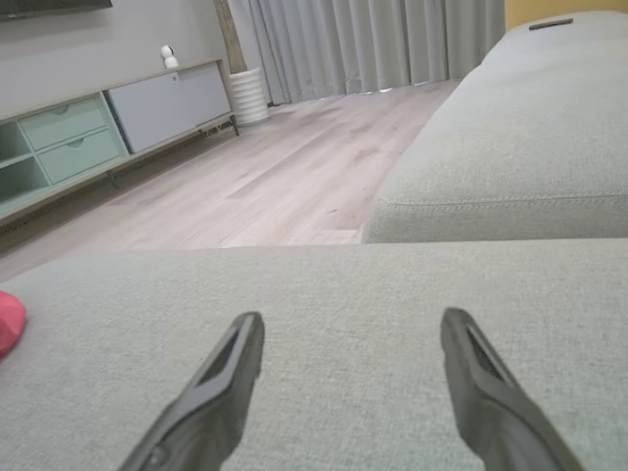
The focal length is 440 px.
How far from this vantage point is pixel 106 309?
351 millimetres

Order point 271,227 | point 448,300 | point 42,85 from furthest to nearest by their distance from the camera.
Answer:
1. point 42,85
2. point 271,227
3. point 448,300

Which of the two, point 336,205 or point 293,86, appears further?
point 293,86

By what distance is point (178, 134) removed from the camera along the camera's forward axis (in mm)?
2683

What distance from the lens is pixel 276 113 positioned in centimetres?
377.1

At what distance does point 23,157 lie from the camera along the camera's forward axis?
1949 millimetres

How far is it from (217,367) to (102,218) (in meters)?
2.182

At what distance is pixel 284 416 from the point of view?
7.63 inches

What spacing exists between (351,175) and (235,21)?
2.482 meters

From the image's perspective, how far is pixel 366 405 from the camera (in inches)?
7.33

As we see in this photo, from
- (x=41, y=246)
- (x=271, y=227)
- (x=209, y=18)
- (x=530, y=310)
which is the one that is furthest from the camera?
(x=209, y=18)

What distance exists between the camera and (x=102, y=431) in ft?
0.709

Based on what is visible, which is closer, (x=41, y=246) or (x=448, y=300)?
(x=448, y=300)

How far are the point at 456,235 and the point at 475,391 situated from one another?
444mm

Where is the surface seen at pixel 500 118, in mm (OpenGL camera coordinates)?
(273, 170, -645)

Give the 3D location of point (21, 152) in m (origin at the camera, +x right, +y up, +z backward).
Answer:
(-1.221, 0.340, -1.962)

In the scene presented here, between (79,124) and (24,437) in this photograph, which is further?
(79,124)

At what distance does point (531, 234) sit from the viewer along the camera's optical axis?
46.3cm

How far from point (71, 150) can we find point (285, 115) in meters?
1.793

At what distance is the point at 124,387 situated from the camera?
245mm

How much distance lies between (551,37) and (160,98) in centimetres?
197.1

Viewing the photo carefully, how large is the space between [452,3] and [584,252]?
351.6cm

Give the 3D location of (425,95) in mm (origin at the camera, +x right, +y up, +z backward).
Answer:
(749, 930, -3029)
